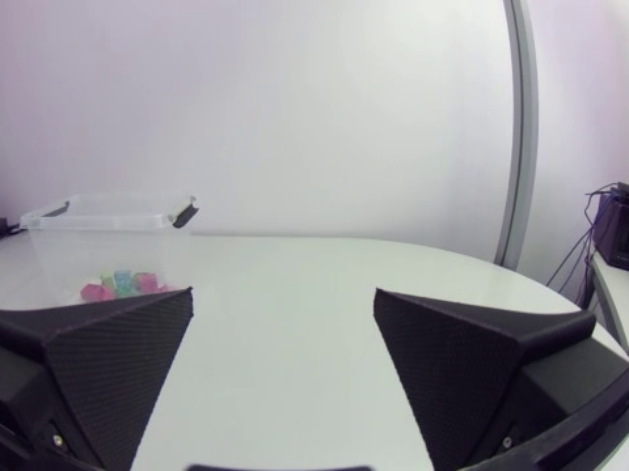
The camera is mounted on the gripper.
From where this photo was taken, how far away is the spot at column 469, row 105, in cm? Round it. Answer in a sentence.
Looking through the camera, the spot at column 469, row 105 is about 71 centimetres away.
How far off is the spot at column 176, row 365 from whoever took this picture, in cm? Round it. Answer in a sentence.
The spot at column 176, row 365 sits 32 centimetres from the camera.
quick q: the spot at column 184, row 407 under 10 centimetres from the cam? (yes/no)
No
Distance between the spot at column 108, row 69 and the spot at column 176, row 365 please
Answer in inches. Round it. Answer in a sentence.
From the spot at column 108, row 69 to the spot at column 176, row 365 it is 31 inches.
